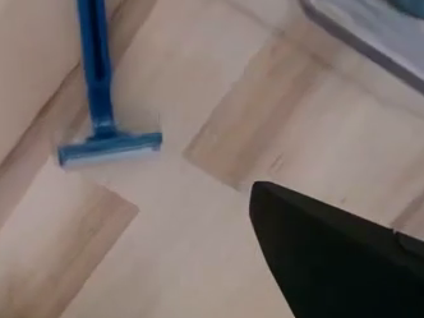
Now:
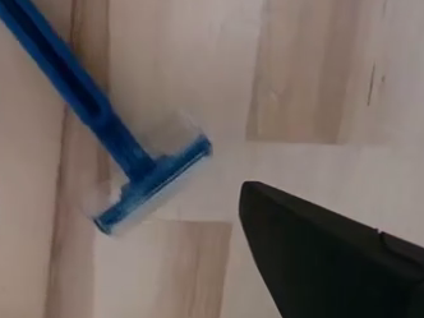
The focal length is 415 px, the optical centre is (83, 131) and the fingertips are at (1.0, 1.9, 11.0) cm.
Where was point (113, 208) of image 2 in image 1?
[73, 147]
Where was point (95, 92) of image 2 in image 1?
[106, 63]
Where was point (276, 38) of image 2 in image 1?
[236, 99]
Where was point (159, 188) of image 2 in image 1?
[108, 151]
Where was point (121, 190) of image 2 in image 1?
[85, 138]
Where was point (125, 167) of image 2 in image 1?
[95, 125]
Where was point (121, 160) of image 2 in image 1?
[95, 119]
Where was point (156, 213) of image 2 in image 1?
[95, 170]
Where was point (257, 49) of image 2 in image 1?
[221, 99]
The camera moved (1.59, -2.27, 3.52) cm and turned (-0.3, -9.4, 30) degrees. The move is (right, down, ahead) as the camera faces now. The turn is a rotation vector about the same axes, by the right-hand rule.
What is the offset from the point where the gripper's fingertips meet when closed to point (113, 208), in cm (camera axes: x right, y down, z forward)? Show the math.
Match in image 1: (73, 147)
Lens distortion: small
Corrected for the turn = (73, 147) rotated by (0.3, 9.4, -30) degrees = (147, 130)
Shift in y = 130 - 208 = -78 px
Pixels from centre = 130 - 131 = -1 px
Depth = (focal length * move down - pixels from centre * move ahead) / shift = (415 * (-2.27) - (-1) * 3.52) / (-78) = (-942.05 - (-3.52)) / (-78) = -938.53 / (-78) = 12.0 cm
Right of the camera = (x - centre x) * depth / focal length = (113 - 83) * 12.0 / 415 = 0.9 cm
Down from the camera = (y - centre y) * depth / focal length = (208 - 131) * 12.0 / 415 = 2.2 cm
Offset = (right, down, depth) - fingertips = (0.9, 2.2, 12.0) - (1.0, 1.9, 11.0) = (-0.1, 0.3, 1.0) cm
Would the fingertips close on that exact spot? maybe
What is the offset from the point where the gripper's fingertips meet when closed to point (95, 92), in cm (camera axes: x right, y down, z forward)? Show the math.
Match in image 1: (106, 63)
Lens distortion: small
Corrected for the turn = (106, 63) rotated by (0.3, 9.4, -30) degrees = (134, 40)
Shift in y = 40 - 92 = -52 px
Pixels from centre = 40 - 131 = -91 px
Depth = (focal length * move down - pixels from centre * move ahead) / shift = (415 * (-2.27) - (-91) * 3.52) / (-52) = (-942.05 - (-320.32)) / (-52) = -621.73 / (-52) = 12.0 cm
Right of the camera = (x - centre x) * depth / focal length = (95 - 83) * 12.0 / 415 = 0.3 cm
Down from the camera = (y - centre y) * depth / focal length = (92 - 131) * 12.0 / 415 = -1.1 cm
Offset = (right, down, depth) - fingertips = (0.3, -1.1, 12.0) - (1.0, 1.9, 11.0) = (-0.7, -3.0, 1.0) cm
Would the fingertips close on that exact spot? no
